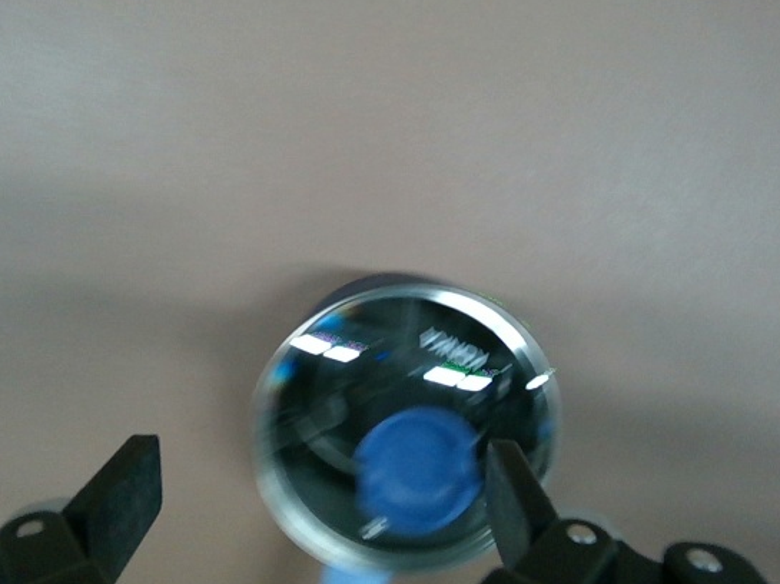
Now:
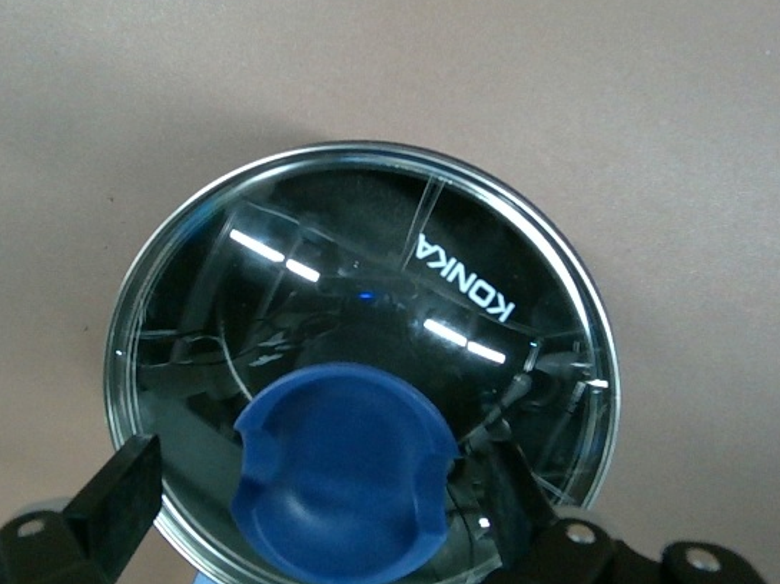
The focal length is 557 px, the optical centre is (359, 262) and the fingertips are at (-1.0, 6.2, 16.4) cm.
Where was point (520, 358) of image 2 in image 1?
[494, 384]
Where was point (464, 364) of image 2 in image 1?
[463, 396]
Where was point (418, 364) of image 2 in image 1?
[439, 401]
